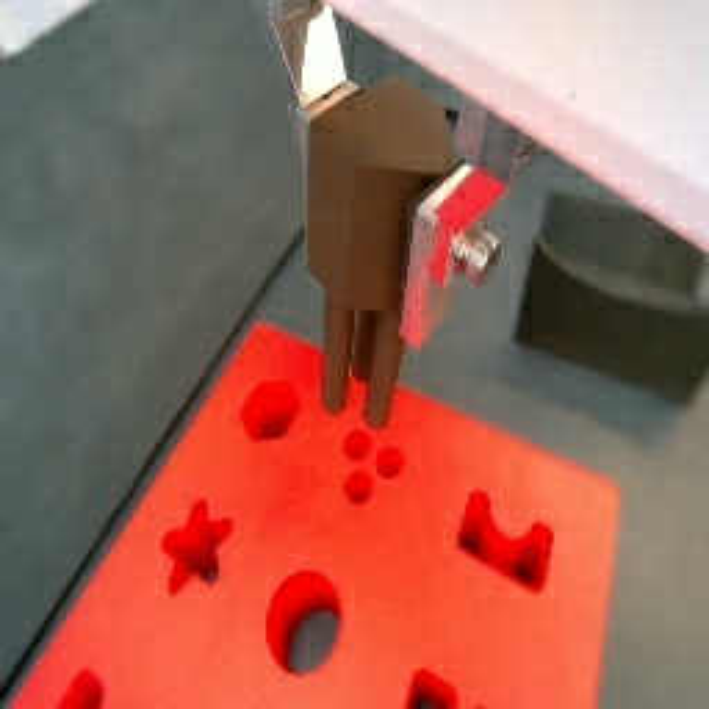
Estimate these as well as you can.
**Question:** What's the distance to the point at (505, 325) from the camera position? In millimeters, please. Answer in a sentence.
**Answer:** From where the picture was taken, the point at (505, 325) is about 343 millimeters away.

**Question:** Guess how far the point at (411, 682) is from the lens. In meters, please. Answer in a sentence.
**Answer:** The point at (411, 682) appears at a camera distance of 0.187 meters.

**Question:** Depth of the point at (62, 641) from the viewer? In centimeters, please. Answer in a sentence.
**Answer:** The camera sees the point at (62, 641) at a depth of 21.1 centimeters.

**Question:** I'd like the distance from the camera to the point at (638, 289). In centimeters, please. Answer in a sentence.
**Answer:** From the viewpoint of this photo, the point at (638, 289) is 33.8 centimeters away.

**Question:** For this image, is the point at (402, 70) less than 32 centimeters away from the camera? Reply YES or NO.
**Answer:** NO

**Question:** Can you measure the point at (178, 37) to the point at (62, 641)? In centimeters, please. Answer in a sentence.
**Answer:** As the crow flies, the point at (178, 37) to the point at (62, 641) is 34.8 centimeters.

